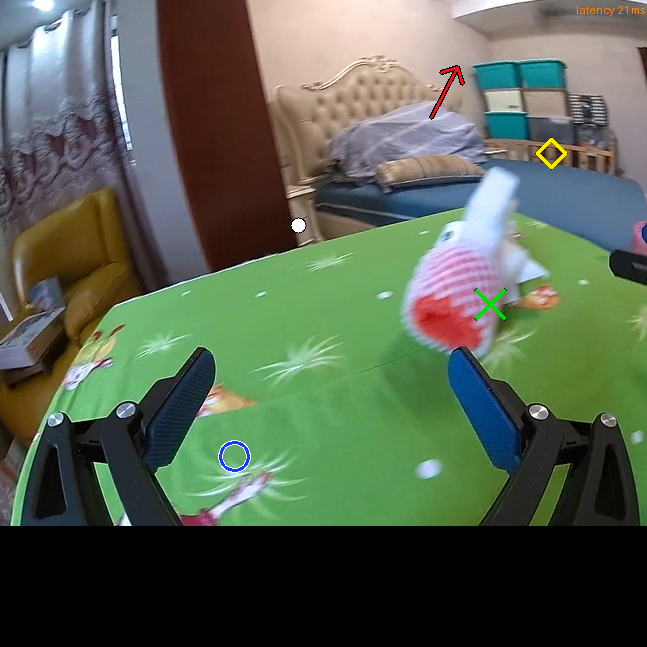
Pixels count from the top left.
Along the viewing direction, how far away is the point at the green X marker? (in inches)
about 7.0 inches

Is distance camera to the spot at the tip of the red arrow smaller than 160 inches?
yes

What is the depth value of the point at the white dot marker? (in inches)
about 67.4 inches

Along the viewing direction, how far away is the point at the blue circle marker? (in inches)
about 6.2 inches

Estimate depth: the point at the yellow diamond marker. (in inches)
about 86.7 inches

